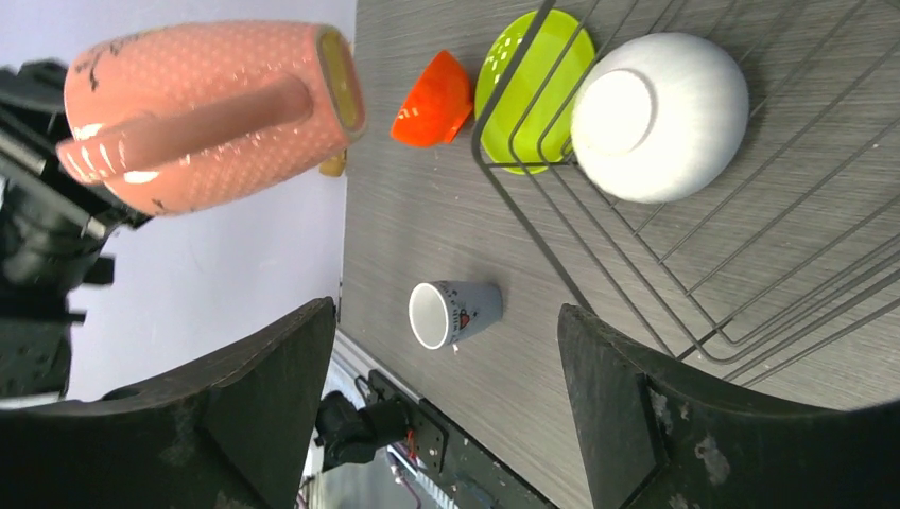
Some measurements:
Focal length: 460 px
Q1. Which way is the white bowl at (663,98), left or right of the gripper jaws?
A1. right

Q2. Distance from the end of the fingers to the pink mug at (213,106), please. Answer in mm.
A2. 119 mm

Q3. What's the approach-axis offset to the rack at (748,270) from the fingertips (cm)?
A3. 11.4 cm

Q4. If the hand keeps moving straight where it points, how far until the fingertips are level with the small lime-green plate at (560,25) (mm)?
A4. 334 mm

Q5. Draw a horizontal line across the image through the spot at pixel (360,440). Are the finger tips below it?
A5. no

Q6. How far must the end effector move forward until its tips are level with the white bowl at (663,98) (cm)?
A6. 16.9 cm

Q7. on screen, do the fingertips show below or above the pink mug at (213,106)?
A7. below

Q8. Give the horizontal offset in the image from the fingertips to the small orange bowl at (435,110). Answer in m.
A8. 0.015 m to the left

